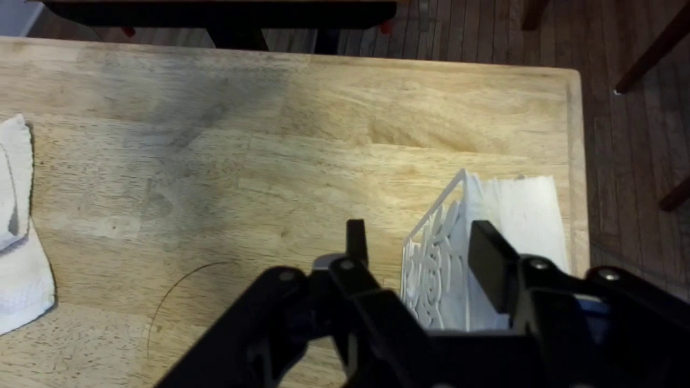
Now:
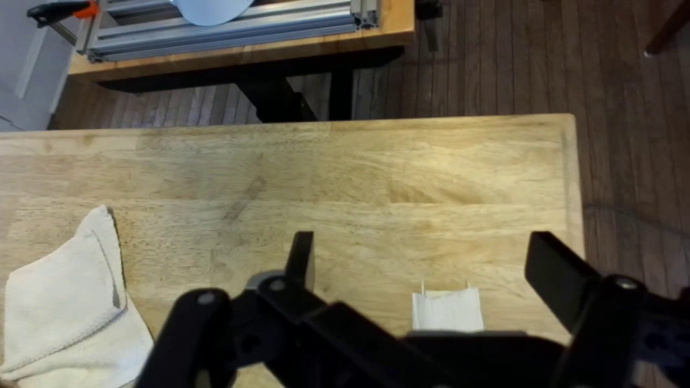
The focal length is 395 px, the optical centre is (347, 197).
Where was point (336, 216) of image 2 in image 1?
[306, 152]
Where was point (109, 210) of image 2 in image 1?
[27, 124]
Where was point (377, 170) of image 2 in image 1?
[360, 107]
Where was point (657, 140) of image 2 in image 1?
[622, 174]
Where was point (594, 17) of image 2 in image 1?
[570, 53]
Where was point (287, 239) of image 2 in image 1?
[245, 175]
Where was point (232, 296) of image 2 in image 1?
[165, 234]
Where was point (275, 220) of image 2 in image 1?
[233, 151]
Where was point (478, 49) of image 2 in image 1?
hidden
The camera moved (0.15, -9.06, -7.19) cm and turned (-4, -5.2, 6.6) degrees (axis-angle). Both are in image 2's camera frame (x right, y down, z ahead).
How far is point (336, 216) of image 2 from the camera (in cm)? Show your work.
Match in image 1: (306, 152)
Lens distortion: small
Corrected for the turn = (306, 152) rotated by (4, 5.2, -6.6) degrees = (335, 127)
Shift in y = 127 - 216 = -89 px
Pixels from centre = 127 - 197 = -70 px
Depth = (focal length * move down - pixels from centre * move ahead) / shift = (395 * (-9.06) - (-70) * (-7.19)) / (-89) = (-3578.7 - 503.3) / (-89) = -4082 / (-89) = 45.9 cm
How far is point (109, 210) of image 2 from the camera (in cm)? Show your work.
Match in image 1: (27, 124)
Lens distortion: small
Corrected for the turn = (27, 124) rotated by (4, 5.2, -6.6) degrees = (72, 134)
Shift in y = 134 - 210 = -76 px
Pixels from centre = 134 - 197 = -63 px
Depth = (focal length * move down - pixels from centre * move ahead) / shift = (395 * (-9.06) - (-63) * (-7.19)) / (-76) = (-3578.7 - 452.97) / (-76) = -4031.67 / (-76) = 53.0 cm
